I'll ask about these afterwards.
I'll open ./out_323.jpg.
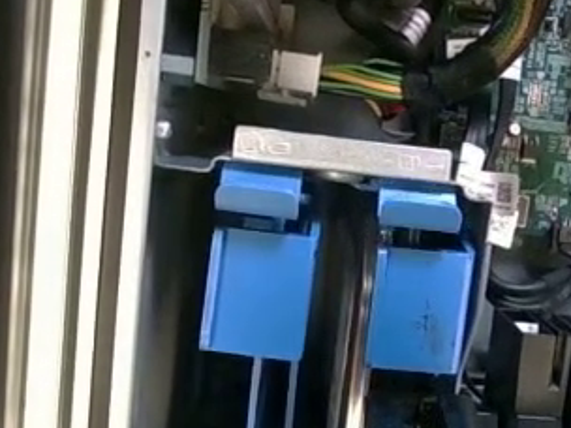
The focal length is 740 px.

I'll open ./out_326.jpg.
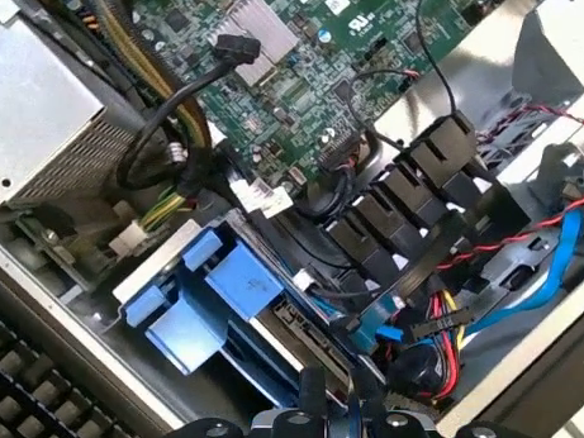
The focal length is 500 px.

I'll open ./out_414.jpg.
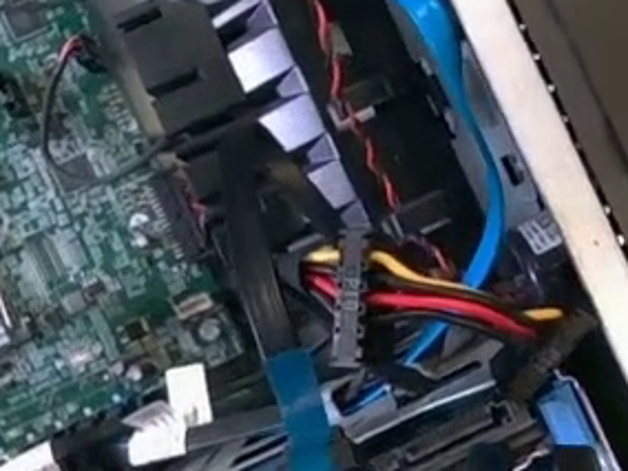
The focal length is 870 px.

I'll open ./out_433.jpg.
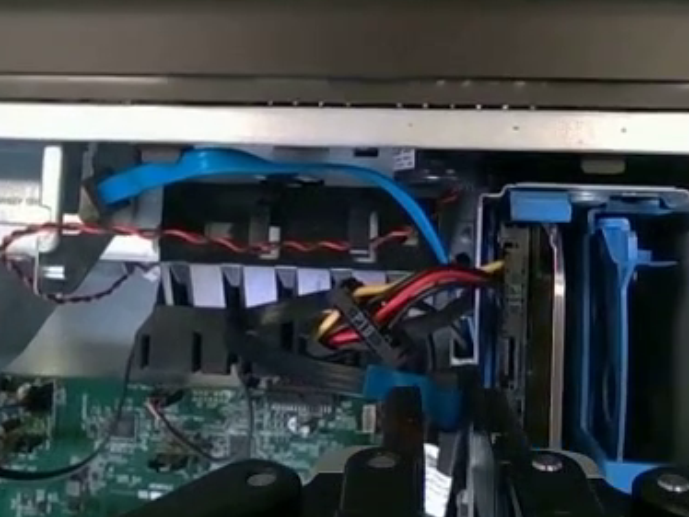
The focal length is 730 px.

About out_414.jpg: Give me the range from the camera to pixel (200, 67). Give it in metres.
0.257 metres
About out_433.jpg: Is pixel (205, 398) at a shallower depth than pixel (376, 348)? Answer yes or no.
no
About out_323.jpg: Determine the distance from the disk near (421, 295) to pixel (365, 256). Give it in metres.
0.016 metres
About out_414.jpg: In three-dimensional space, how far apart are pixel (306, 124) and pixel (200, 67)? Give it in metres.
0.035 metres
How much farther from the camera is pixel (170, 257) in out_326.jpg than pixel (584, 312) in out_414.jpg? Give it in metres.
0.031 metres
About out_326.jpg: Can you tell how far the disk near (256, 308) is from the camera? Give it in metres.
0.205 metres
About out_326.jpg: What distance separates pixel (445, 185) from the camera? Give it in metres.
0.275 metres
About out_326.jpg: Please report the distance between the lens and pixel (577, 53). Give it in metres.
0.273 metres
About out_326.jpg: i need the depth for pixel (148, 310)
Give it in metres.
0.196 metres
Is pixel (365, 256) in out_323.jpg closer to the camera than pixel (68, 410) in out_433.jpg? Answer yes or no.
yes
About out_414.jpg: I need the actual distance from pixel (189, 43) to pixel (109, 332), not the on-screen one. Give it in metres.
0.128 metres
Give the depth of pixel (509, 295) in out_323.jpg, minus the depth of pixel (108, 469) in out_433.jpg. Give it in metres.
-0.091 metres
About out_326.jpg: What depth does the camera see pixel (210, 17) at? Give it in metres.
0.333 metres
